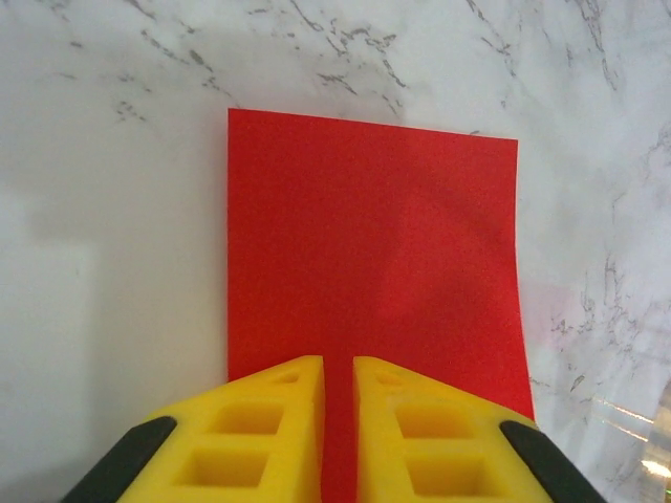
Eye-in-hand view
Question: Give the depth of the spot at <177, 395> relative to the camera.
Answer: Close to 7.4 centimetres.

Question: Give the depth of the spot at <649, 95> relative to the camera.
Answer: Close to 19.7 centimetres.

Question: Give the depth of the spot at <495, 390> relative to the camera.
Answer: Close to 13.5 centimetres.

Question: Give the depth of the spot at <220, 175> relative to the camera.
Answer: Close to 7.3 centimetres.

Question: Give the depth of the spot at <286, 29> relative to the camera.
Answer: Close to 7.6 centimetres.

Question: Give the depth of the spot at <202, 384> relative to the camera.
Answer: Close to 7.7 centimetres.

